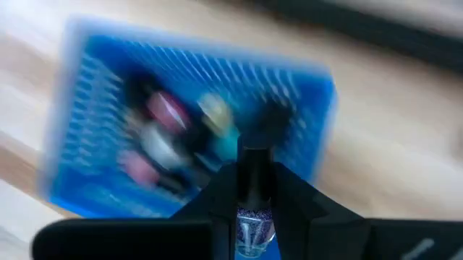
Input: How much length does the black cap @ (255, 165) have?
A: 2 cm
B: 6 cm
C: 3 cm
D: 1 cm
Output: C
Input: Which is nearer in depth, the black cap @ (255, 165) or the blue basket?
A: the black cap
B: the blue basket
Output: A
